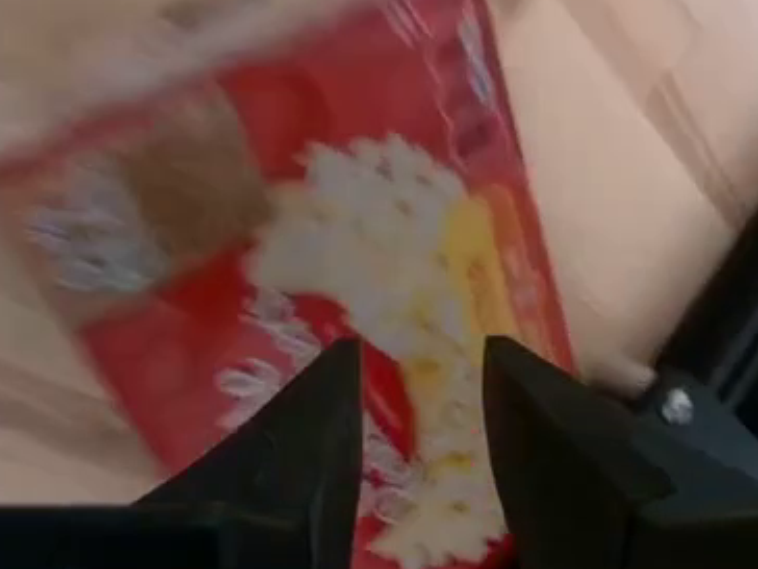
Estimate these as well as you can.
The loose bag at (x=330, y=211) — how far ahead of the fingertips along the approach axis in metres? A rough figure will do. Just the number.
0.03
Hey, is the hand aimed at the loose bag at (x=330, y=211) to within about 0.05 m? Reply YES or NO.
YES
